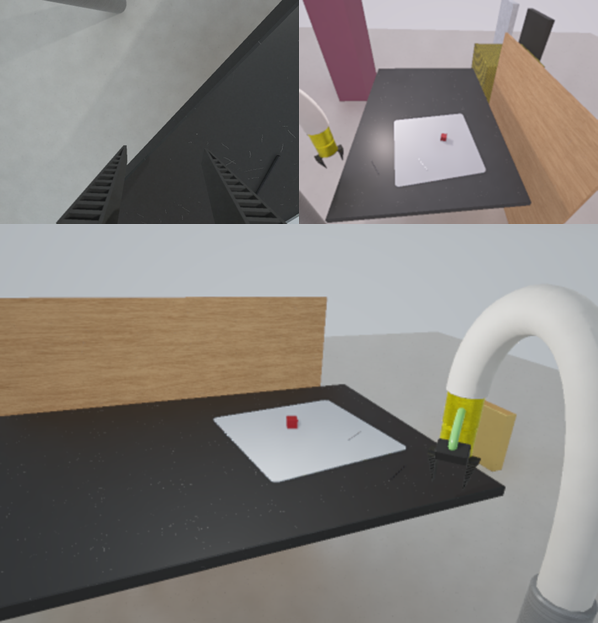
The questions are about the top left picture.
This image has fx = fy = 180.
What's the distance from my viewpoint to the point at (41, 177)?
1.45 m.

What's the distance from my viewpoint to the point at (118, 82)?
1.04 m.

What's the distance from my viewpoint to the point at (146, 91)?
1.06 m.

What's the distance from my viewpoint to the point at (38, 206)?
1.62 m.

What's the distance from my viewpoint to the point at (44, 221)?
1.73 m.

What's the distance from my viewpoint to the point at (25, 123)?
1.21 m.

